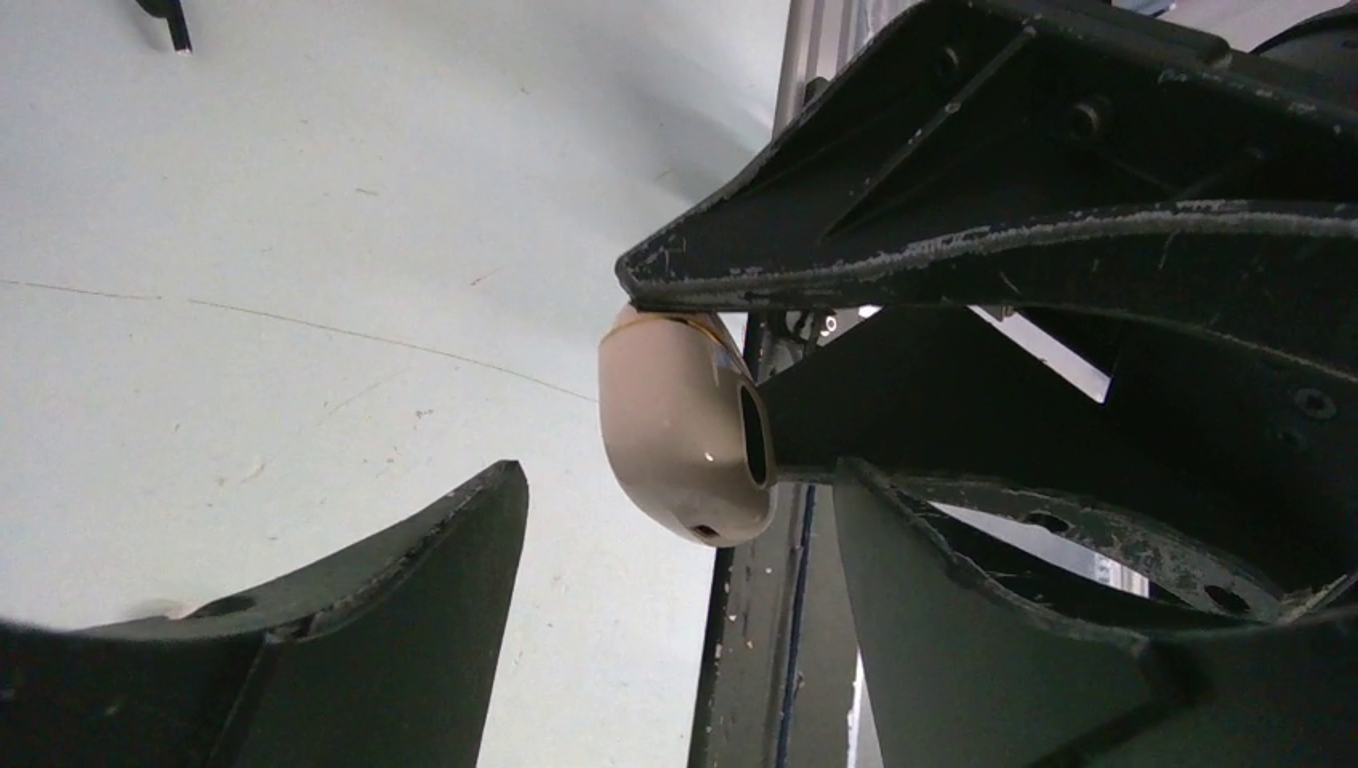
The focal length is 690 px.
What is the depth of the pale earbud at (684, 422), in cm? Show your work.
Actual size ≈ 4.2 cm
Edges: (669, 315), (701, 541)
Apparent size = √((701 - 669)² + (541 - 315)²) = 228 px
Depth = focal length × actual size / apparent size = 690 × 4.2 / 228 = 12.7 cm
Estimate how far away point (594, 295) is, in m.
0.38
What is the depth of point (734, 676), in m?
0.41
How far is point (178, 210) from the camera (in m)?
0.27
